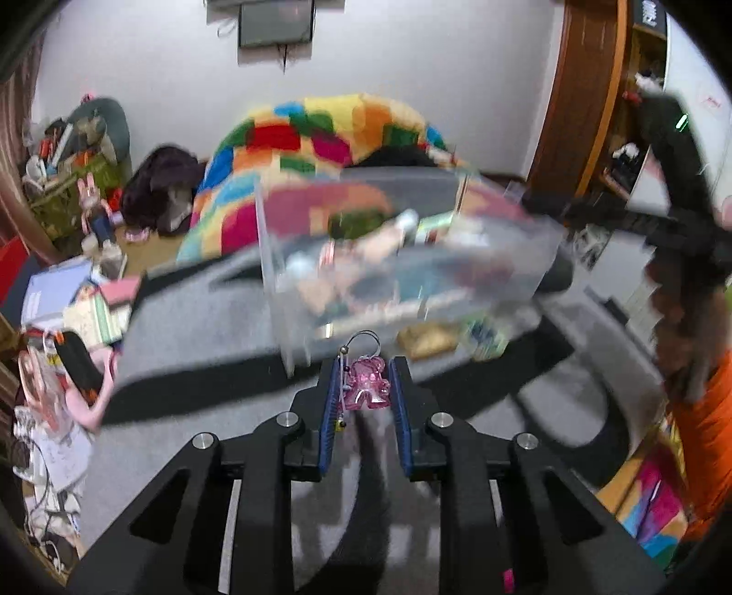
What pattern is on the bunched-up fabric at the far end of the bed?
It has a patchwork of bright, multicoloured blocks.

Checking: how far is the surface at <466, 261> from my camera right now in metres?
0.176 m.

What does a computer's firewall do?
It monitors network traffic and blocks connections that its rules don't allow.

Of the surface at <585, 242> and the surface at <128, 256>, which one is farther from the camera?
The surface at <585, 242>.

Camera-to-surface at <305, 157> range in metres?
0.697 m.

The surface at <212, 404> and the pink translucent bear keychain at <367, 383>: which one is nearer to the camera?
The pink translucent bear keychain at <367, 383>.

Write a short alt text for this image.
Gripper holding a pink bear charm in front of a clear bin in a messy bedroom.

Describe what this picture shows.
A gripper holds a small pink bear-shaped charm above a bed with a clear plastic bin of assorted items on it, in a cluttered room where another gripper-like device is held at the right.

